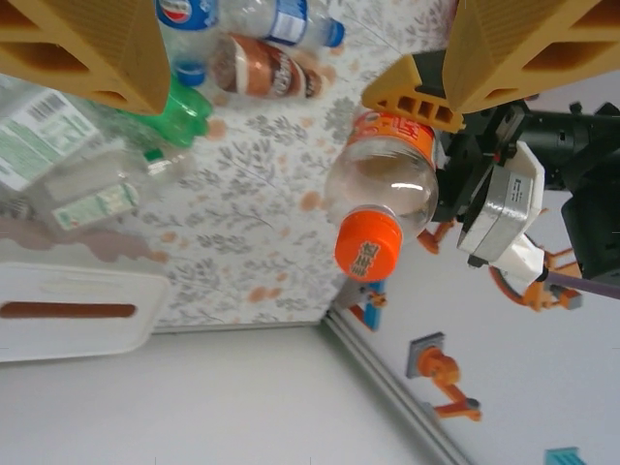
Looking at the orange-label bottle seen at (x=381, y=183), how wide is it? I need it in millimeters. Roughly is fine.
around 61 millimetres
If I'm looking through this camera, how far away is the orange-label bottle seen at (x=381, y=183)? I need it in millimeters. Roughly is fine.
around 200 millimetres
